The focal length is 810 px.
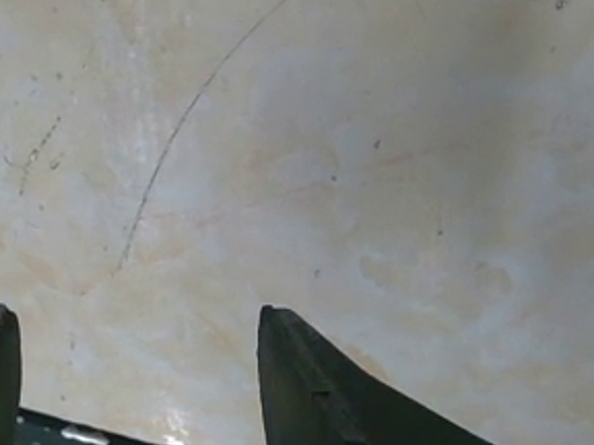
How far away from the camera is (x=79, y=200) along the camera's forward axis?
0.239m

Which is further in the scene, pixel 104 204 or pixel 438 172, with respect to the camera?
pixel 104 204

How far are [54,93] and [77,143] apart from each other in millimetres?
16

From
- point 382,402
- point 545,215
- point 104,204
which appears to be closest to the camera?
point 382,402

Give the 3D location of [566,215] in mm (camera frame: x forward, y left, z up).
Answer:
(194, -60, 2)

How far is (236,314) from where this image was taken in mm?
234

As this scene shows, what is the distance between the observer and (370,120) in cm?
20.1

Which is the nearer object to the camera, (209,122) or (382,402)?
(382,402)

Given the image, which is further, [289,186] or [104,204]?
[104,204]

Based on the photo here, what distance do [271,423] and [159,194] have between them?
0.113m

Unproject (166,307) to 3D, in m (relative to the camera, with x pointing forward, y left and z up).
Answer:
(0.242, 0.040, -0.026)

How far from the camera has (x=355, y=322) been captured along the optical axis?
8.74 inches

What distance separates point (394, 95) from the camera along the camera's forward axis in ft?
0.648

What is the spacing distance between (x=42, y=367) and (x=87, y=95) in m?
0.100

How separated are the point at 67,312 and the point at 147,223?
0.048 meters

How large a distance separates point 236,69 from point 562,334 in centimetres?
10.2

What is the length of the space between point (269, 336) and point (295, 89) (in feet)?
0.299

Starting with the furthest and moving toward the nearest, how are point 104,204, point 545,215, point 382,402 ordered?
1. point 104,204
2. point 545,215
3. point 382,402

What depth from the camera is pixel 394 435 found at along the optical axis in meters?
0.086

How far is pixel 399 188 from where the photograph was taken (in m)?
0.205

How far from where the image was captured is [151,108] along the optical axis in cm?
22.0

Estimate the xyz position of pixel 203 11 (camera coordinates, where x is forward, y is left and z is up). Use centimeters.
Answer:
(20.5, 2.4, 5.4)

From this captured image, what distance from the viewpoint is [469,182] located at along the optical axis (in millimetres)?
199
